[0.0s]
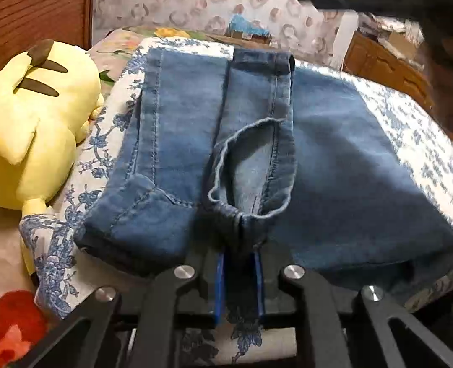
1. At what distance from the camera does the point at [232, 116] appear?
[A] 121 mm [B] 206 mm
[B]
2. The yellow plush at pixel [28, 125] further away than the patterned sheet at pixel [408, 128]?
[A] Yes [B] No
[B]
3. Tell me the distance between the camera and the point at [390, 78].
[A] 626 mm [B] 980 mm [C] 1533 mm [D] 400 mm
[C]
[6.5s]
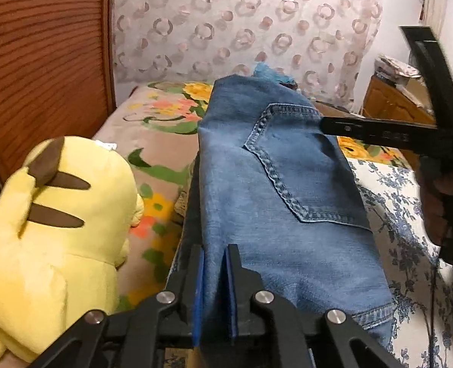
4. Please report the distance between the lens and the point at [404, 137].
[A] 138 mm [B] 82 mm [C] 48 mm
[A]
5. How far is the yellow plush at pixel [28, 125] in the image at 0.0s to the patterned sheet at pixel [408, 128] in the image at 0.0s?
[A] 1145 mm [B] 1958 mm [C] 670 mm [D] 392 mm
[C]
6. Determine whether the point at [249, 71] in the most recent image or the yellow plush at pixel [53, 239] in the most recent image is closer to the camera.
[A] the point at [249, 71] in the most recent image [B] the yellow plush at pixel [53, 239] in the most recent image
[B]
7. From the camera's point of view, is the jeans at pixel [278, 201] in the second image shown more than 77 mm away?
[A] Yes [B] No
[A]
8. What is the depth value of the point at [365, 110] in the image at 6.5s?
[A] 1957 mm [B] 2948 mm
[A]
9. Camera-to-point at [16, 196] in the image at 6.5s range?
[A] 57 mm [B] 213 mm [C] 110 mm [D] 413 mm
[B]
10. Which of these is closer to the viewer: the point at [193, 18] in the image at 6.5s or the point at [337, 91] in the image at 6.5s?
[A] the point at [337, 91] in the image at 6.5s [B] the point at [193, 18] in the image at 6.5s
[B]
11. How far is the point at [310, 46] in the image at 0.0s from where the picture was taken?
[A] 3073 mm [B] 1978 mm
[B]
